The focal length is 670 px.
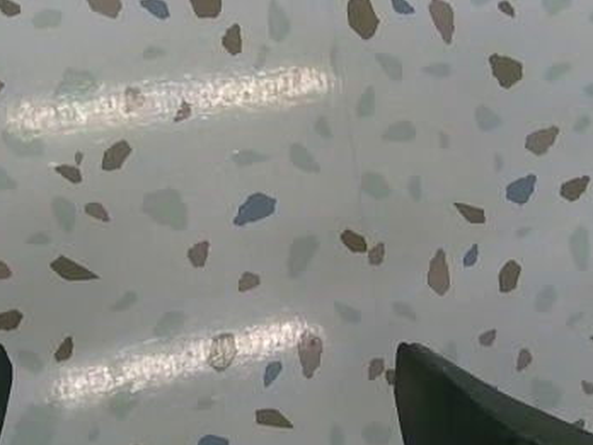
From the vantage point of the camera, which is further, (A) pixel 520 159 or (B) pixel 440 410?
(A) pixel 520 159

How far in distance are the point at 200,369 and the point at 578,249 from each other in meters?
0.200

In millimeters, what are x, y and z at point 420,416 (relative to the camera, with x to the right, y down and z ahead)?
(24, 38, 131)

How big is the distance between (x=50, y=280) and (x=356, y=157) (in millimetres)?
139

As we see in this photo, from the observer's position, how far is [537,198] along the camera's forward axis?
33.3 cm

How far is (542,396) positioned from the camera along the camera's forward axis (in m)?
0.337

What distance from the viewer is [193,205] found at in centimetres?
26.7

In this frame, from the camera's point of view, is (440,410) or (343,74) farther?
(343,74)

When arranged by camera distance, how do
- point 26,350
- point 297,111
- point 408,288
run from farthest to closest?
1. point 408,288
2. point 297,111
3. point 26,350

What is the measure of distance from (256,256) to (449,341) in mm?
104

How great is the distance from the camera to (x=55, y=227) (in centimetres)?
24.7

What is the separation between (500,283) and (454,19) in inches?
4.92

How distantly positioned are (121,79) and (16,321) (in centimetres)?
10.1

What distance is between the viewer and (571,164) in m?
0.341

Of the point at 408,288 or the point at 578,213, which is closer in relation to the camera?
the point at 408,288

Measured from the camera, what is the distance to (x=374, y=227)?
0.981ft

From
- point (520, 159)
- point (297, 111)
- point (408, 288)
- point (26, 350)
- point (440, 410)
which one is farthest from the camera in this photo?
point (520, 159)

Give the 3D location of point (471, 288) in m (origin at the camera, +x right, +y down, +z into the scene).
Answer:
(0.081, 0.032, 0.319)

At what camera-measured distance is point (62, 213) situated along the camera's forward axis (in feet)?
0.812

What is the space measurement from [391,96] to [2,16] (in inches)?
6.45

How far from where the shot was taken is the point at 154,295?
262 mm

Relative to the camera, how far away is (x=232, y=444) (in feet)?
0.902

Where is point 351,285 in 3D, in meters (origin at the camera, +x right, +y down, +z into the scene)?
(0.024, 0.028, 0.295)
